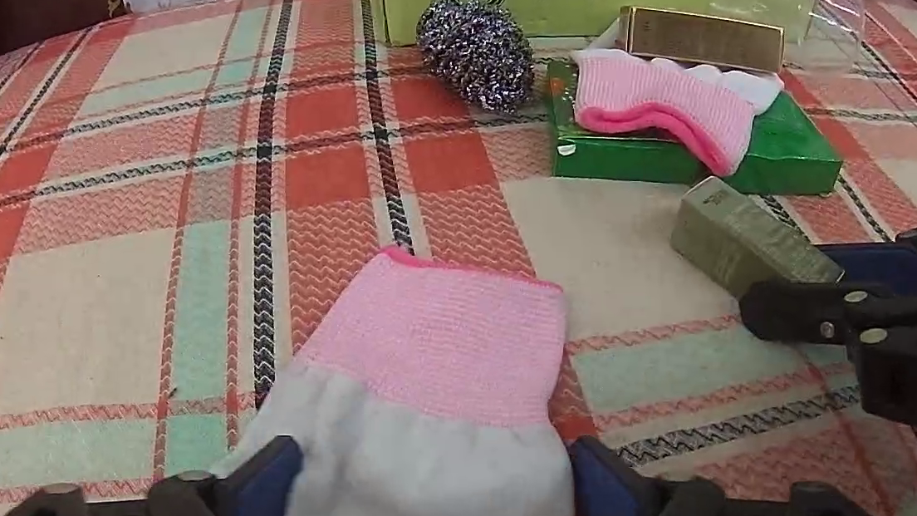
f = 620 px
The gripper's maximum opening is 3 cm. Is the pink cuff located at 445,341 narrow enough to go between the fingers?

No.

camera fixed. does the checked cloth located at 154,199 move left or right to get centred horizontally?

right

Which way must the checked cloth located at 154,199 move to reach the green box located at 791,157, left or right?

right

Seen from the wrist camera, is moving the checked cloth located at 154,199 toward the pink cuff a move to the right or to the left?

right

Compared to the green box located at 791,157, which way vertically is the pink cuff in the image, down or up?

down

